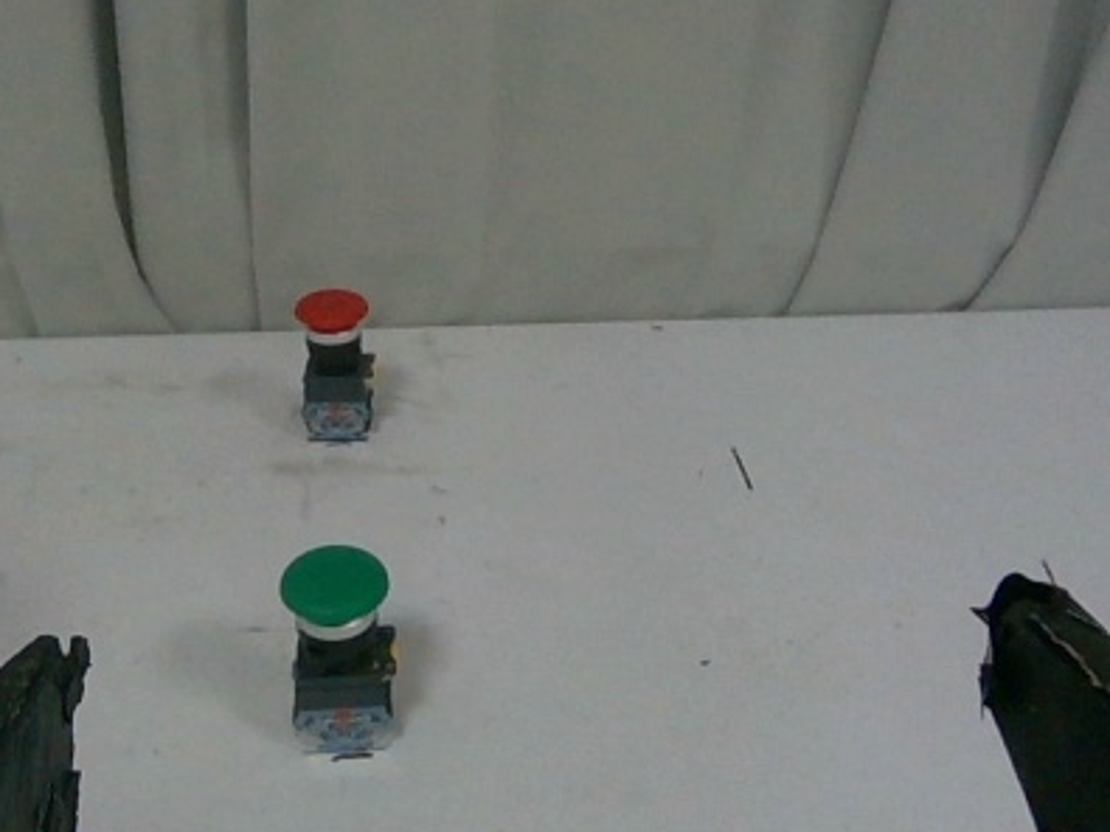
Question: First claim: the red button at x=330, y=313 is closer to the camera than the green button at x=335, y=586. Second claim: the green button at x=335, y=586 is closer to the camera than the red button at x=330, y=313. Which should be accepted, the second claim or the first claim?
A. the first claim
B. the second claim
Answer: B

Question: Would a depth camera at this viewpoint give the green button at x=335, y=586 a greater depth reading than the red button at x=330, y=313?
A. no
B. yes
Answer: A

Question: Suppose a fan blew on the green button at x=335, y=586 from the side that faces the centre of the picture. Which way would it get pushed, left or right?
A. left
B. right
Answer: A

